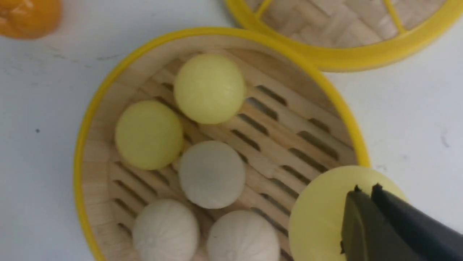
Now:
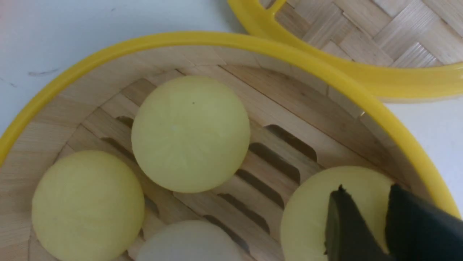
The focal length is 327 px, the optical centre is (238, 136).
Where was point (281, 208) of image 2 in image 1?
[267, 136]
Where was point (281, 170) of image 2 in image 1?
[264, 112]
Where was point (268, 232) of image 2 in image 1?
[259, 151]
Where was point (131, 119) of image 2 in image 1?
[171, 84]
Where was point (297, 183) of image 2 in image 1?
[276, 120]
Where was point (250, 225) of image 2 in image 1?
[245, 146]
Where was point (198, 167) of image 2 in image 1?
[214, 106]
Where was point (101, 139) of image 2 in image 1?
[153, 97]
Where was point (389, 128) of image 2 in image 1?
[316, 78]
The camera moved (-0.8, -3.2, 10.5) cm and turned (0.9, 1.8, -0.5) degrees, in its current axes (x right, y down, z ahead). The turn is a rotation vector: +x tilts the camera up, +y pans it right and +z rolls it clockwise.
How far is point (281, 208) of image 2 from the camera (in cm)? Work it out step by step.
Same point in image 1: (267, 136)
Lens distortion: small
Corrected for the turn = (267, 136) rotated by (-0.9, -1.8, 0.5) degrees = (257, 141)
Shift in y = 141 - 208 = -67 px
Pixels from centre = 141 - 136 = 5 px
Depth = (focal length * move down - pixels from centre * move ahead) / shift = (327 * (-3.2) - 5 * 10.5) / (-67) = (-1046.4 - 52.5) / (-67) = -1098.9 / (-67) = 16.4 cm
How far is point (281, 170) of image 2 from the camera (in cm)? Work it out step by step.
Same point in image 1: (264, 112)
Lens distortion: small
Corrected for the turn = (264, 112) rotated by (-0.9, -1.8, 0.5) degrees = (254, 117)
Shift in y = 117 - 170 = -53 px
Pixels from centre = 117 - 136 = -19 px
Depth = (focal length * move down - pixels from centre * move ahead) / shift = (327 * (-3.2) - (-19) * 10.5) / (-53) = (-1046.4 - (-199.5)) / (-53) = -846.9 / (-53) = 16.0 cm
